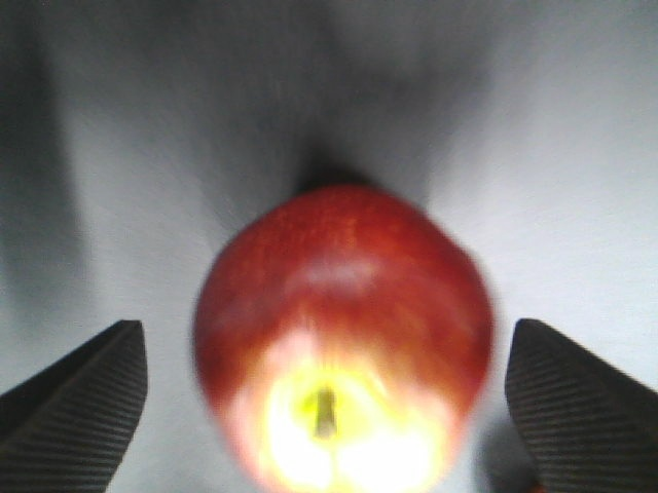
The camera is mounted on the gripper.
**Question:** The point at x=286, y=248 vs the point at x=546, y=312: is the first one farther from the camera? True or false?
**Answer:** false

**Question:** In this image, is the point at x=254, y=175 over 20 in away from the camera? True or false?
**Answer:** false

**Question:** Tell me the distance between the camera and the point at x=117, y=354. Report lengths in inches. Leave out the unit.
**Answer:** 4.0

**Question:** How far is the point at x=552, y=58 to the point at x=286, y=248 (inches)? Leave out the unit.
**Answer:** 4.2

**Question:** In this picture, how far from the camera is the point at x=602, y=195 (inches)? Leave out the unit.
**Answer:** 6.7

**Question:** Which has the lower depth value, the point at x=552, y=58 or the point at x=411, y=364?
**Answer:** point at x=411, y=364

